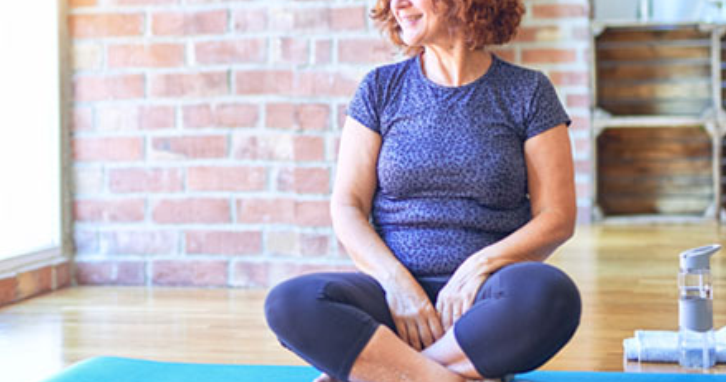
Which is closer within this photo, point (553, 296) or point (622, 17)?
point (553, 296)

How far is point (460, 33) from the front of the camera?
2745 millimetres

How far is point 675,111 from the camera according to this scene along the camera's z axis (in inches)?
274

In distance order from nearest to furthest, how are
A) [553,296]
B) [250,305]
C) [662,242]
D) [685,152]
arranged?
[553,296] < [250,305] < [662,242] < [685,152]

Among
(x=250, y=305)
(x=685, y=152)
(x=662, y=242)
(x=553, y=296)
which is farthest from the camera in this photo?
(x=685, y=152)

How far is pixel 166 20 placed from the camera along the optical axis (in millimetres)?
4450

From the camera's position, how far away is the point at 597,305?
4.07m

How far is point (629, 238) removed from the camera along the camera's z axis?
6.01m

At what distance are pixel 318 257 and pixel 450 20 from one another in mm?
1756

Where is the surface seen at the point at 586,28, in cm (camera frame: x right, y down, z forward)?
(108, -78, 672)

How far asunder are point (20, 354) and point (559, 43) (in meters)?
4.01

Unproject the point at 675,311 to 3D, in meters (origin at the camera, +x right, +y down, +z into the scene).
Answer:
(0.87, 0.34, 3.92)

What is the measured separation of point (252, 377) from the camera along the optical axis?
2.98m

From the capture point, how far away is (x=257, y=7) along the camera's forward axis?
4379 millimetres

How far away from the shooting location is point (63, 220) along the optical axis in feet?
15.0

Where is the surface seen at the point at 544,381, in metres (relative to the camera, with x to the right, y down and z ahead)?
(0.38, 0.40, 2.91)

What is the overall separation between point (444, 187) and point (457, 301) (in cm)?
24

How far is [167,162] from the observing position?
14.7 feet

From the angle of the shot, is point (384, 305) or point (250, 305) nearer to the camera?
point (384, 305)

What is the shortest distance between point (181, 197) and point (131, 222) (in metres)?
0.20

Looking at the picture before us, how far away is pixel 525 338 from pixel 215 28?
87.4 inches

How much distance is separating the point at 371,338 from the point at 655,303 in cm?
180
